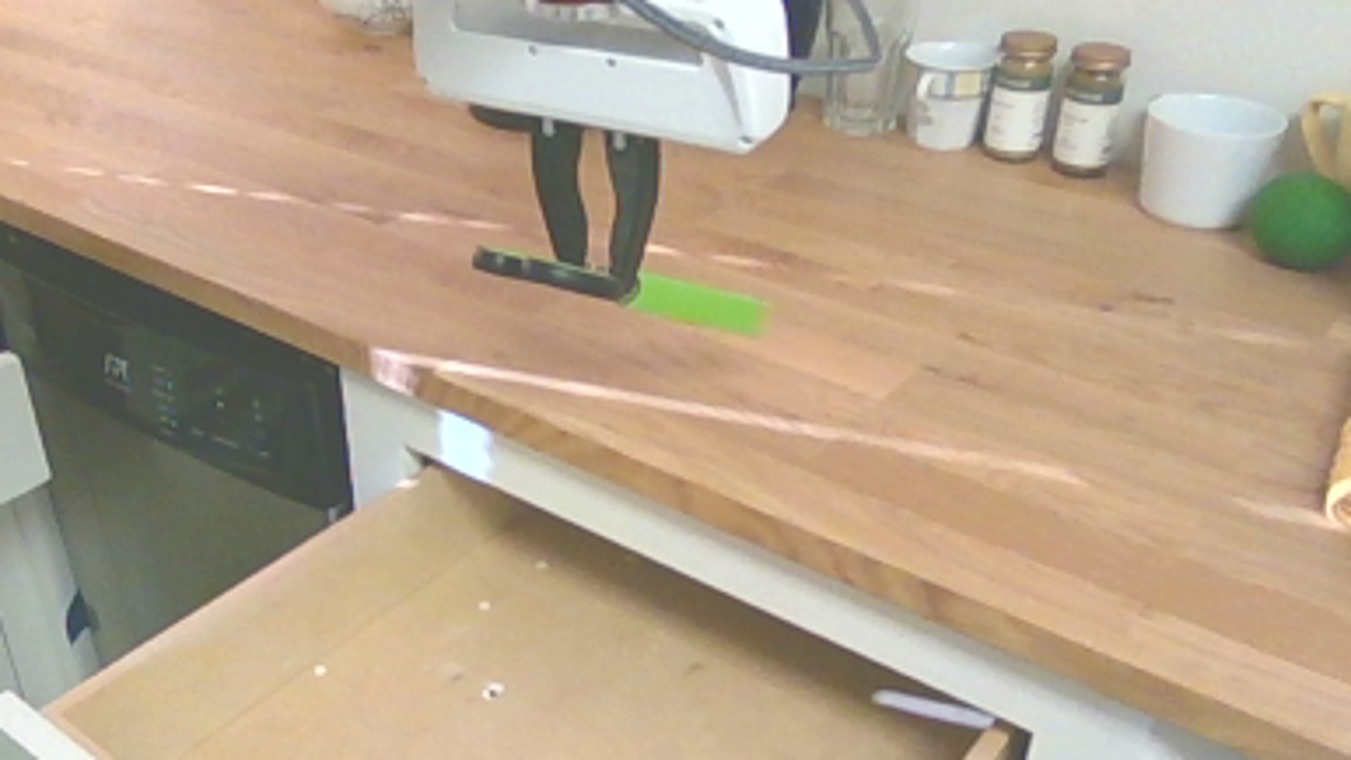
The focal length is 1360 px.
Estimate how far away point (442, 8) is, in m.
0.690
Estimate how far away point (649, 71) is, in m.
0.641
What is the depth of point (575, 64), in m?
0.662
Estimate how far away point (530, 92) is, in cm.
68.6
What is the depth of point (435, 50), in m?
0.706
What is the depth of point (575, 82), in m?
0.667
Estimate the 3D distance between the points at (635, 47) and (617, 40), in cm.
1.1
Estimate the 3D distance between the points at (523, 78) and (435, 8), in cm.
5.9
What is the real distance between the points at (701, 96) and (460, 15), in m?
0.140
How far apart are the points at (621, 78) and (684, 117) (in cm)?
3.7
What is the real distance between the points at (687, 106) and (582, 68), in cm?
5.8
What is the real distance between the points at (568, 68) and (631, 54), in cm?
3.8
